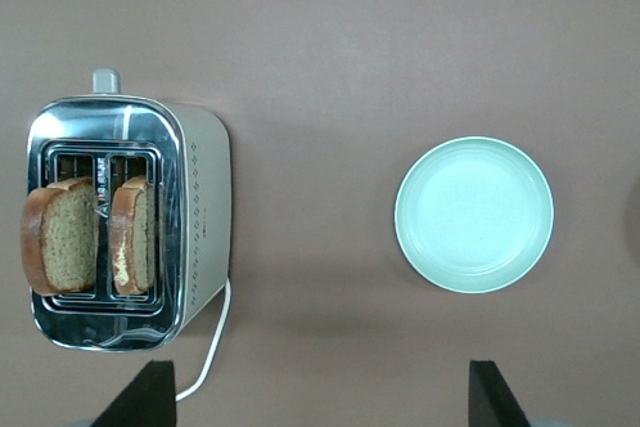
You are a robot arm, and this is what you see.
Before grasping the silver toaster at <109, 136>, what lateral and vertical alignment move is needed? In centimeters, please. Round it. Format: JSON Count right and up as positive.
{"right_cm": -22, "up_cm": 8}
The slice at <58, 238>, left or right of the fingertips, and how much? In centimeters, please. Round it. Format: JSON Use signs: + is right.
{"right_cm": -26}
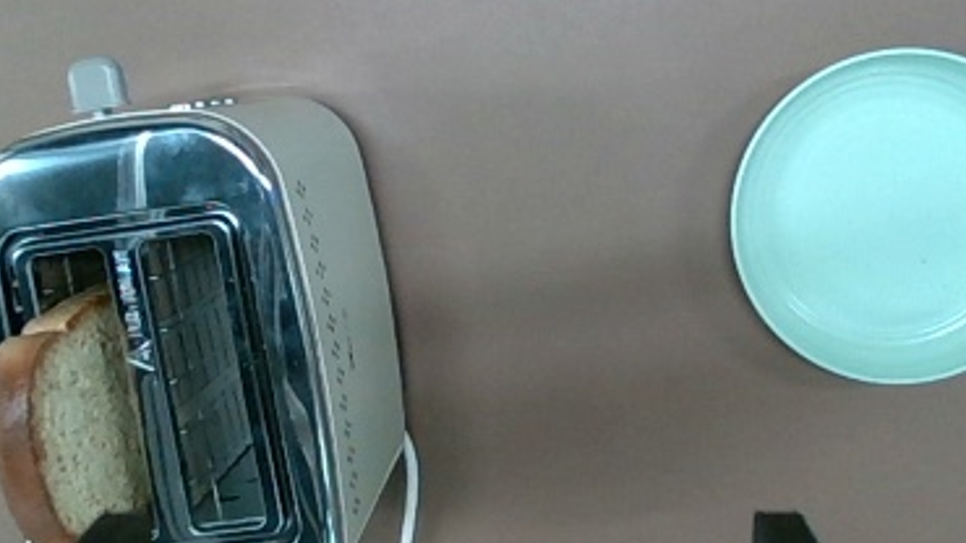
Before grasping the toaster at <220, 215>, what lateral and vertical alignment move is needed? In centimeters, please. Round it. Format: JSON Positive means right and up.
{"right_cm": -12, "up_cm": 1}
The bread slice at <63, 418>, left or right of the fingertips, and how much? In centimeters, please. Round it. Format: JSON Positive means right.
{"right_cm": -19}
